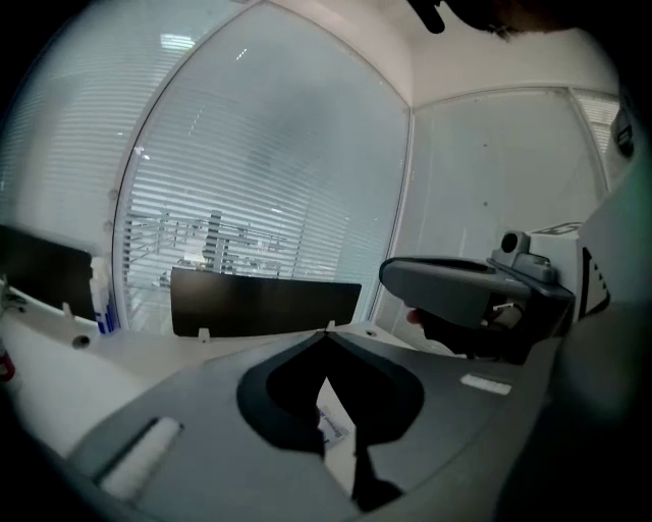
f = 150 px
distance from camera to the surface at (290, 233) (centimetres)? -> 53.7 centimetres
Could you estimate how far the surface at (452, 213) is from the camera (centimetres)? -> 62.2 centimetres
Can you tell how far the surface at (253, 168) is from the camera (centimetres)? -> 41.7 centimetres
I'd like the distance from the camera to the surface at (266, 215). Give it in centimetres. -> 47.7 centimetres
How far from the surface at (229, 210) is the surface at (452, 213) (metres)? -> 0.953 metres
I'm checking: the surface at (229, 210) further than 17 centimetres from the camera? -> Yes
